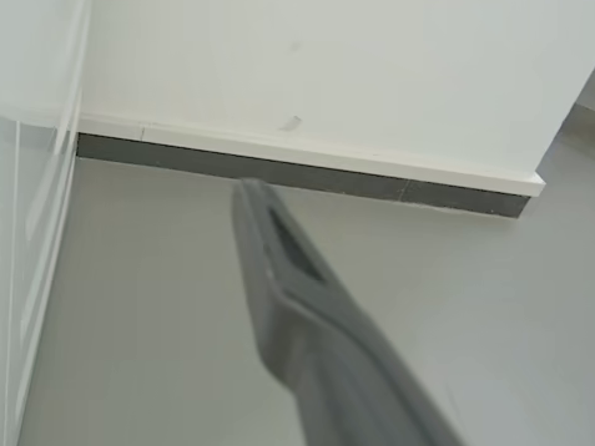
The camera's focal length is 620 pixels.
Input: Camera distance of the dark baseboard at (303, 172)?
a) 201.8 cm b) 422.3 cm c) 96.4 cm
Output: c) 96.4 cm
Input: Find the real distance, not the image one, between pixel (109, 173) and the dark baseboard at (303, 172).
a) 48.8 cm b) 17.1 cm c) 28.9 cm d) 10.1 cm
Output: c) 28.9 cm
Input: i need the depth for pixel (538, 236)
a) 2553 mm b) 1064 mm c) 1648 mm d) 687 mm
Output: b) 1064 mm
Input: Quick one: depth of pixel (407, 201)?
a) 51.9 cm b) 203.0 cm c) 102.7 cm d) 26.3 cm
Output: c) 102.7 cm
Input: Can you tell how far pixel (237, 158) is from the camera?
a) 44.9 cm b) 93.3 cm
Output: b) 93.3 cm
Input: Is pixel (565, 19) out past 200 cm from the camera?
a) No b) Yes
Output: a) No
